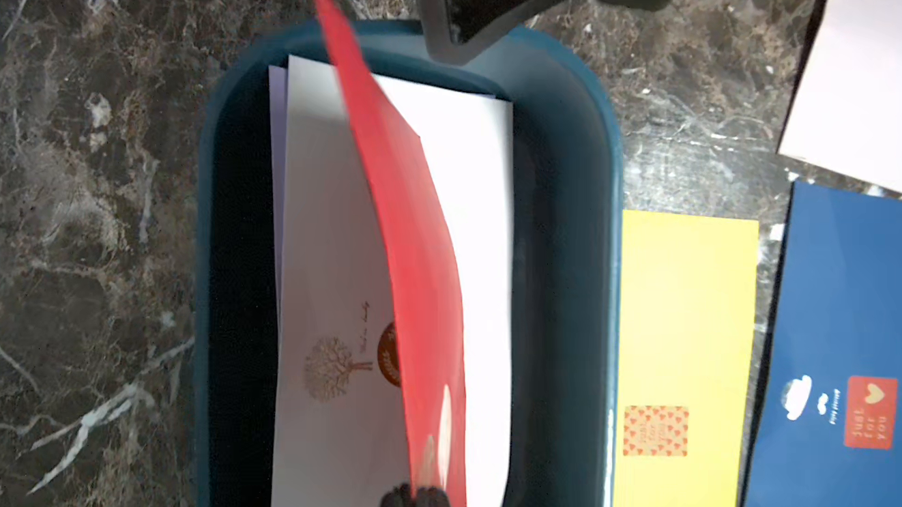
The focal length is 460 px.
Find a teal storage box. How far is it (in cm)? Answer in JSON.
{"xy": [554, 123], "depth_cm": 20.8}
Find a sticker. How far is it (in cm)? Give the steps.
Position in the image: (654, 424)
Edge pixels: (655, 455), (656, 406)
Span in the image = √((656 - 655)² + (455 - 406)²) = 49 px
True span ≈ 2.5 cm
Distance = focal length · true span / span in the image = 460 · 2.5 / 49 = 23.5 cm
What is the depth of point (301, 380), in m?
0.181
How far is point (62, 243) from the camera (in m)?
0.245
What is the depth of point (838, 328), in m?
0.253
